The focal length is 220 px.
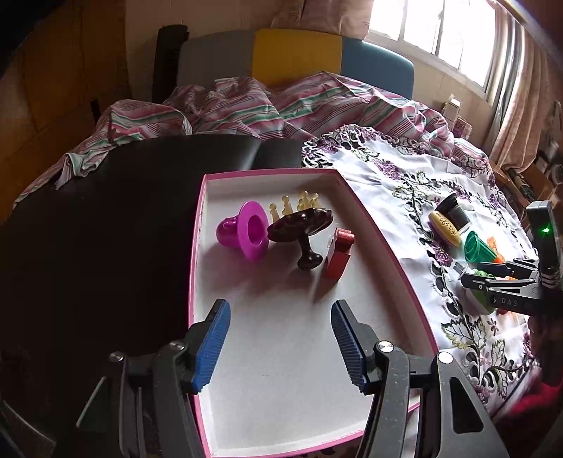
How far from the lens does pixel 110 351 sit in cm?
14.1

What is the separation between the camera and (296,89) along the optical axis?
597mm

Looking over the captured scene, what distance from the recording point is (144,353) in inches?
5.86

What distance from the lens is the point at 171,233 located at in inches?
9.46

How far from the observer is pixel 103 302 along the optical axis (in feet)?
0.564

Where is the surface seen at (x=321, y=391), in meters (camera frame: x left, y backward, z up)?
(-0.032, -0.138, -0.112)

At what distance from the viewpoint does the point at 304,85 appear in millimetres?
599

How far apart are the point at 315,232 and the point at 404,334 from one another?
0.134 m

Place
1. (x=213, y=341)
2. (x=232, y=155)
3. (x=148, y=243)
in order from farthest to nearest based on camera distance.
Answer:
(x=232, y=155) > (x=148, y=243) > (x=213, y=341)

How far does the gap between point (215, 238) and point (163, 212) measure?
4.00 inches

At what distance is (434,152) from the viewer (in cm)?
45.9

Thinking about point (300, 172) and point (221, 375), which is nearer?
point (221, 375)

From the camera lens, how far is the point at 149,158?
36.9 centimetres

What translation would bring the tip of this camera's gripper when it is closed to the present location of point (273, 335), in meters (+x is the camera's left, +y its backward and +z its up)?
(0.005, -0.037, -0.038)

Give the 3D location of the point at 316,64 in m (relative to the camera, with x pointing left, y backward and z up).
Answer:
(-0.156, -0.658, 0.762)

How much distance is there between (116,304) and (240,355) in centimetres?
14.3

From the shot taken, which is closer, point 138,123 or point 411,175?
point 411,175

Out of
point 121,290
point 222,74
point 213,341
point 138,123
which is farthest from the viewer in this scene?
point 222,74

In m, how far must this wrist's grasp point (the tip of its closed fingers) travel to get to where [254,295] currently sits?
0.064

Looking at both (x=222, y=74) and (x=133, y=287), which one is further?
(x=222, y=74)

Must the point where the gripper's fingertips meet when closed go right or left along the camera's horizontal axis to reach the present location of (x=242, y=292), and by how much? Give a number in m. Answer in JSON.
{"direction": "left", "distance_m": 0.033}

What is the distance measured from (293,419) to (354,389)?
54 mm

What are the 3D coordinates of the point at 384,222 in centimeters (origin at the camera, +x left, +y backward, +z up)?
(-14.7, -27.8, 3.3)

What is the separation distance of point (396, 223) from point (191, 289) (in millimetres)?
279

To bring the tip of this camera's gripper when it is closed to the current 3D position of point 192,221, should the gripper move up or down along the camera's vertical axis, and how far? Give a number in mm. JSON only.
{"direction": "up", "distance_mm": 66}

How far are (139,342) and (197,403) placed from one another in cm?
9.1

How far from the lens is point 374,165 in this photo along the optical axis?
0.385m
